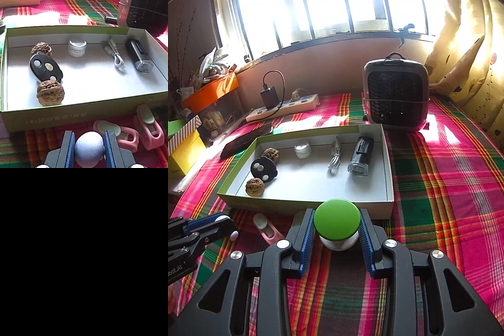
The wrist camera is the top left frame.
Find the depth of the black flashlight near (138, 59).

0.253m

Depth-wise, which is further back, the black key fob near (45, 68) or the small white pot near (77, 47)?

the small white pot

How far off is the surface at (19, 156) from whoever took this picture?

0.142m

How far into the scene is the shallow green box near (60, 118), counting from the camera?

0.159m

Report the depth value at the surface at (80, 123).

0.179m

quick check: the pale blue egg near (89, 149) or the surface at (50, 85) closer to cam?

the pale blue egg near (89, 149)

